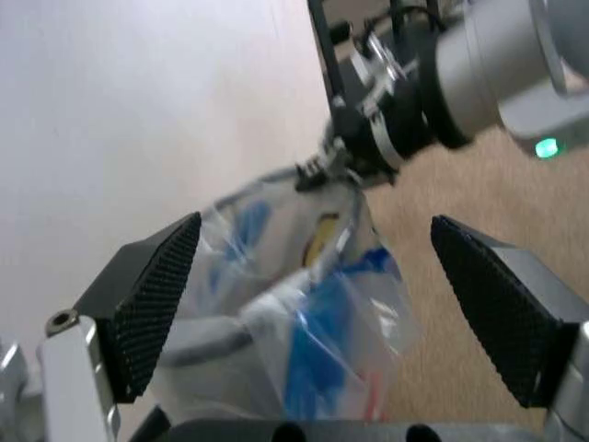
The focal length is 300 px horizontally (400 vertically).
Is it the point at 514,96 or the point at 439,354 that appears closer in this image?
the point at 514,96

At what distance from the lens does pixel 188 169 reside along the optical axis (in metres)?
0.553

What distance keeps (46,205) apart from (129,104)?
0.158m

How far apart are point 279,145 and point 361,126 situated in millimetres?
457

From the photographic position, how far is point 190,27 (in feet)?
1.709

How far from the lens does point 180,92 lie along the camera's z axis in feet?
1.717

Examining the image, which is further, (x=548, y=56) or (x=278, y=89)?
(x=278, y=89)

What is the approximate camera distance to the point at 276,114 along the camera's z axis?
0.694 m

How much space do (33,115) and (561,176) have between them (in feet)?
3.032

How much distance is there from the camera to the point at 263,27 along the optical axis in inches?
25.05

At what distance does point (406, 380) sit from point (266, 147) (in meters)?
0.450

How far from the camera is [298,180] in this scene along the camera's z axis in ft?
1.167

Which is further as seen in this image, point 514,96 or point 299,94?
point 299,94

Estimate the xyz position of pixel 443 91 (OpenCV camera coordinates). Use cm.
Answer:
(11.7, -7.7, 23.2)

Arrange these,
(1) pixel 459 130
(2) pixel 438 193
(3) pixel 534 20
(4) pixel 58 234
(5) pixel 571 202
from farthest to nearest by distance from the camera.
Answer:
(2) pixel 438 193 → (5) pixel 571 202 → (4) pixel 58 234 → (1) pixel 459 130 → (3) pixel 534 20

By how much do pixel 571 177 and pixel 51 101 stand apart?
0.915 m

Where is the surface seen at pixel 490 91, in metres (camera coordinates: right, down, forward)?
(0.142, -0.071, 0.213)

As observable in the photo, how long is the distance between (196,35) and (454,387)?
1.995 feet

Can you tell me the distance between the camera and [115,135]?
18.04 inches

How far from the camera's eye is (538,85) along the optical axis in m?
0.196

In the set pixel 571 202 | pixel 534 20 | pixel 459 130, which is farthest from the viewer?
pixel 571 202

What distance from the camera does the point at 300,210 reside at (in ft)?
1.185

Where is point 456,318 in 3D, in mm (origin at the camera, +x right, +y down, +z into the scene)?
(283, 122, 516)
